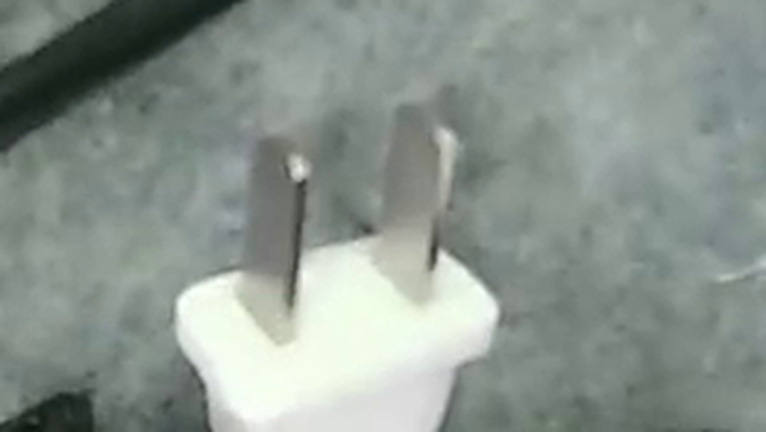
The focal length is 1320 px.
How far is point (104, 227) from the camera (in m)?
0.111
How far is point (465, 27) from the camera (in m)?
0.108
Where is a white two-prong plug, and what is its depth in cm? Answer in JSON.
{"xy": [336, 354], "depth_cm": 10.5}
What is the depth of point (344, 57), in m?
0.108
